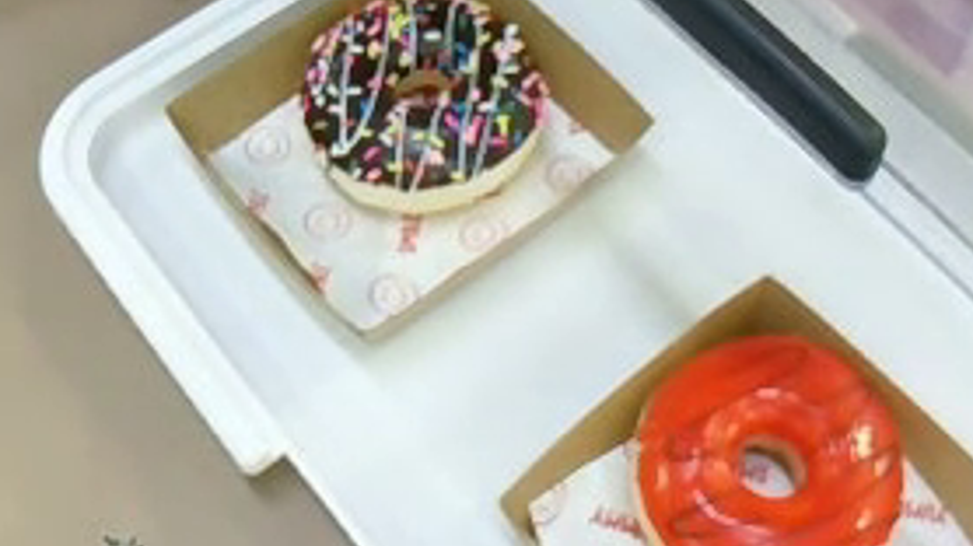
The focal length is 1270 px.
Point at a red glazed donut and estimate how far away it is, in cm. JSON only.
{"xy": [789, 400], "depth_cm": 40.8}
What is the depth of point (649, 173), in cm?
49.6
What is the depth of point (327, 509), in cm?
41.4
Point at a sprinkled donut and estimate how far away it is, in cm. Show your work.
Pixel: (421, 89)
Endpoints: (319, 153), (525, 50)
Apparent size = sqrt((525 - 319)^2 + (153 - 50)^2) = 230 px
Actual size ≈ 8.9 cm
Distance = focal length * actual size / apparent size = 1270 * 8.9 / 230 = 49.1 cm
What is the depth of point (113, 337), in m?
0.470
